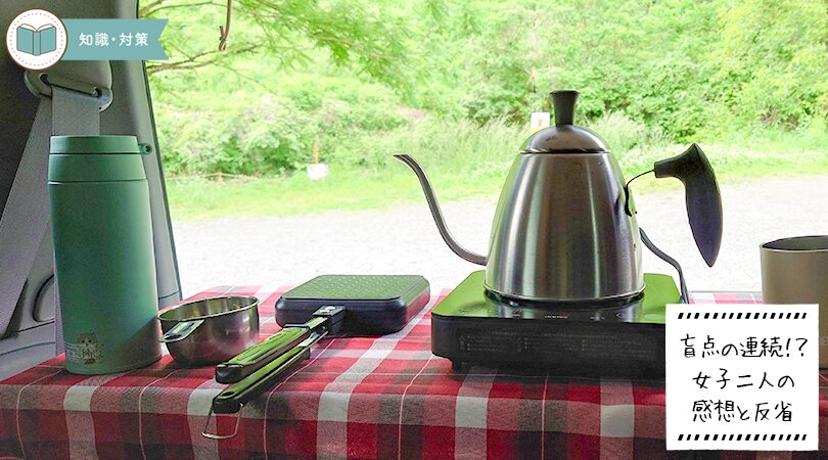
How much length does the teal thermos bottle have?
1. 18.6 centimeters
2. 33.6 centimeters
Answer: 1
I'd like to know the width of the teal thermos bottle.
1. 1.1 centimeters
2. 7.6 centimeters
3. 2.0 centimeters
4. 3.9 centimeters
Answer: 2
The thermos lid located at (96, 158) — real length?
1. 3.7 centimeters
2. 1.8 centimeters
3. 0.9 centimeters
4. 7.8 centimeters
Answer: 4
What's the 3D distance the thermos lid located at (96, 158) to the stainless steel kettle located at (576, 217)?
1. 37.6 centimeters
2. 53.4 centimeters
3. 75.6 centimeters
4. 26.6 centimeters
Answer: 1
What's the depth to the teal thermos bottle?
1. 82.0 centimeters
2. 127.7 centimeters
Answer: 1
